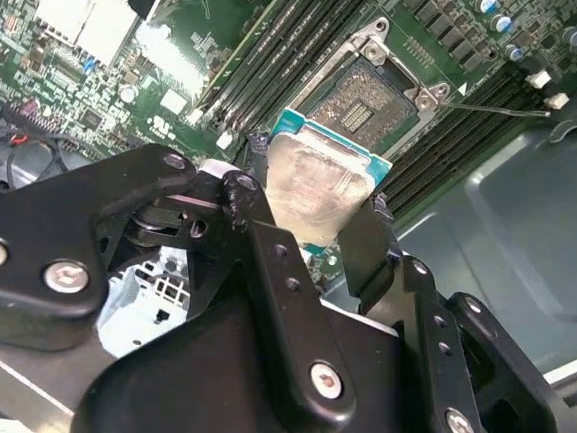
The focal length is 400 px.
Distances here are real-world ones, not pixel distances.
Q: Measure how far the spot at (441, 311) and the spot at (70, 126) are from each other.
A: 25.9 cm
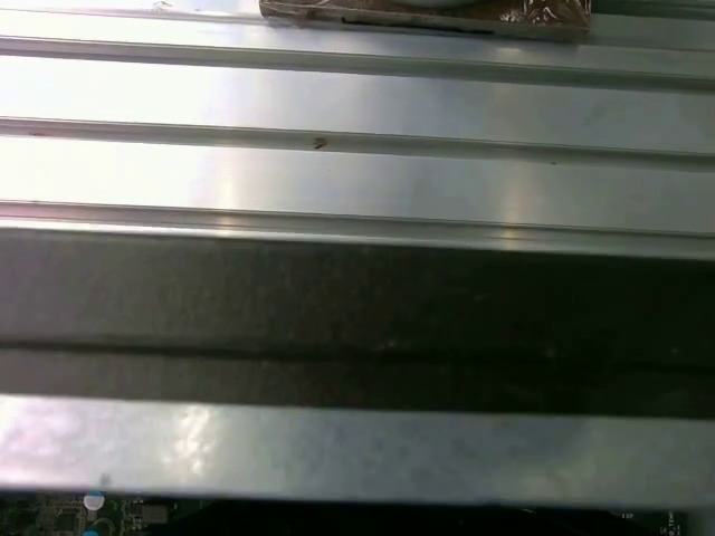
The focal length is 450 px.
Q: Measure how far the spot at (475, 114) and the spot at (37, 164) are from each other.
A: 20.8 cm
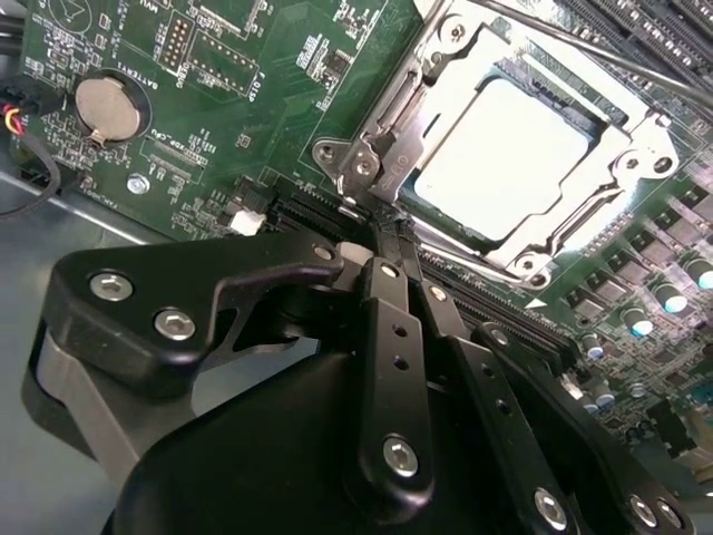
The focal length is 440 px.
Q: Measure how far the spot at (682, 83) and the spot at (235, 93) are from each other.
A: 13.3 cm
